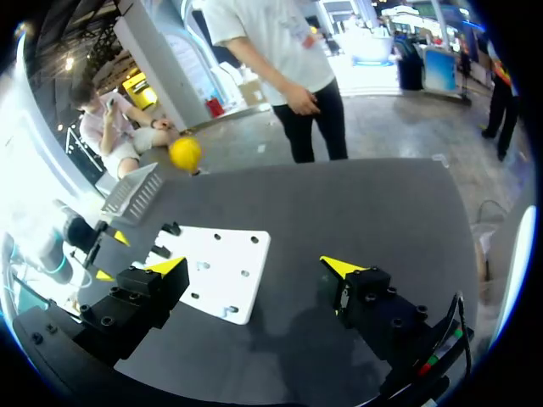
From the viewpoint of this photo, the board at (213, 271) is 28.9cm away.
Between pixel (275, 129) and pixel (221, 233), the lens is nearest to pixel (221, 233).
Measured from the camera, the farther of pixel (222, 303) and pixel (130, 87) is pixel (130, 87).
